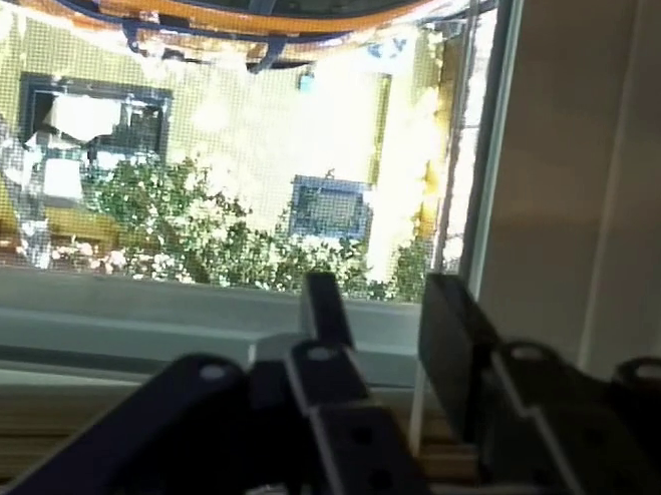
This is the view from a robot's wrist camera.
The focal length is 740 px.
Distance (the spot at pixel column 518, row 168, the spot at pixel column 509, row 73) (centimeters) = 2.9
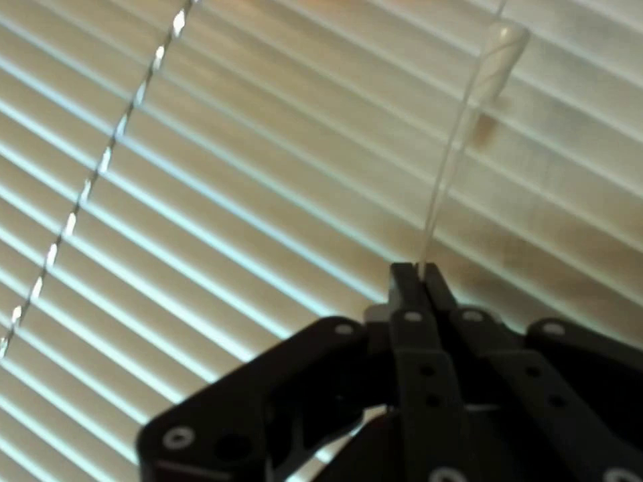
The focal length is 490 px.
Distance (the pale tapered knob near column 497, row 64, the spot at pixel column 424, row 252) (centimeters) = 8.4
